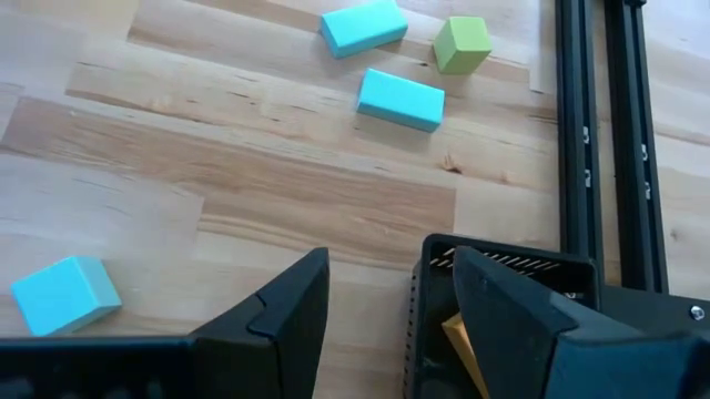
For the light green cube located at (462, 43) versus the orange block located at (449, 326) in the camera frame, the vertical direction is up.
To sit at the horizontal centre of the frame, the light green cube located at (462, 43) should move left.
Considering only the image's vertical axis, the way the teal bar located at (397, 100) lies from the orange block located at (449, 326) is up.
